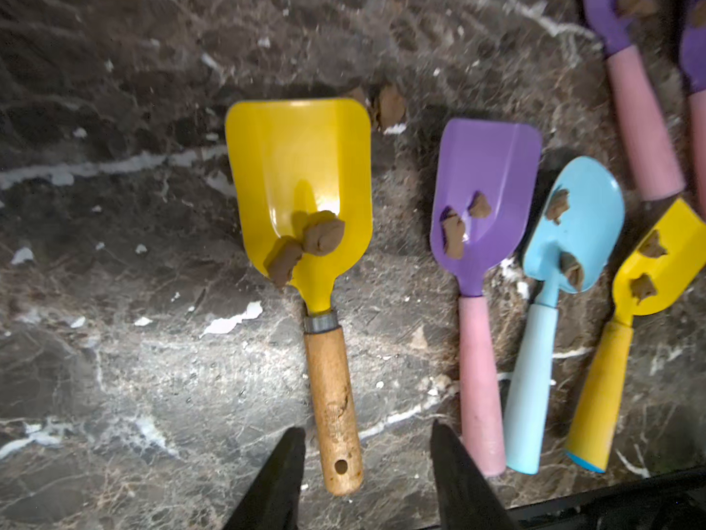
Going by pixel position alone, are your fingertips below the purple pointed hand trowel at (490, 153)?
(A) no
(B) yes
B
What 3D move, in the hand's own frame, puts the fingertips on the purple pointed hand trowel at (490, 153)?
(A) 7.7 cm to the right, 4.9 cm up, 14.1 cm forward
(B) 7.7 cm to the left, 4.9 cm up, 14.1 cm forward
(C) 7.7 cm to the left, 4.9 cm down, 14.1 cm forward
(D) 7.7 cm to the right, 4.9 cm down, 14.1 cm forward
A
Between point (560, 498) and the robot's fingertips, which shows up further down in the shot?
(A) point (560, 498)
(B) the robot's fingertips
A
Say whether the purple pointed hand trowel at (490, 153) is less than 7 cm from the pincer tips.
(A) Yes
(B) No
B
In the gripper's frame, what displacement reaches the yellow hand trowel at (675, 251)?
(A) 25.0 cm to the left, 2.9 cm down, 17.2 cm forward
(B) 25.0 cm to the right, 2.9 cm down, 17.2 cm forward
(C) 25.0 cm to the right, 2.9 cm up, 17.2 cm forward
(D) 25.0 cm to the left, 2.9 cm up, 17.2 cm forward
B
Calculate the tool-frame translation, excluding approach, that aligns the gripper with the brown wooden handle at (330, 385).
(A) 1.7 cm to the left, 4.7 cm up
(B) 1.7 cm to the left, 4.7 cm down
B
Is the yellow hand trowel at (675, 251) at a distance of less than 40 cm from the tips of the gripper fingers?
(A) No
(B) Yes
B
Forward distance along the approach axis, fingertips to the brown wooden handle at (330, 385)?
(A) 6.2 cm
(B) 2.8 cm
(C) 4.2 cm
A
